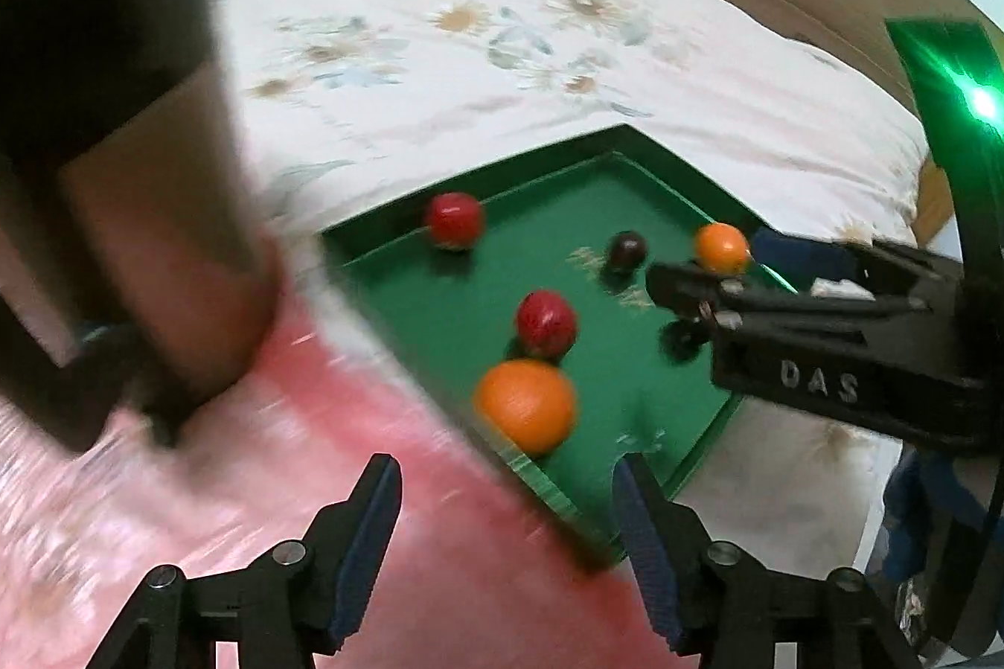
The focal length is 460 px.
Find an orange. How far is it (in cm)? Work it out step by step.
Location: (528, 399)
Edge pixels: (492, 367), (568, 434)
Size in the image = sqrt((568 - 492)^2 + (434 - 367)^2) = 101 px
Physical size: about 4.3 cm
Depth = focal length * physical size / size in the image = 460 * 4.3 / 101 = 19.6 cm
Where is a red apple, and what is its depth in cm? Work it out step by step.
Location: (548, 325)
Edge pixels: (522, 301), (569, 348)
Size in the image = sqrt((569 - 522)^2 + (348 - 301)^2) = 66 px
Physical size: about 3.3 cm
Depth = focal length * physical size / size in the image = 460 * 3.3 / 66 = 23.0 cm
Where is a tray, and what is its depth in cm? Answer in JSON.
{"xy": [557, 201], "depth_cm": 32.8}
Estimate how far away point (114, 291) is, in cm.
12.1
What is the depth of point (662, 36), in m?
0.504
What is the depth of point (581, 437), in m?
0.221
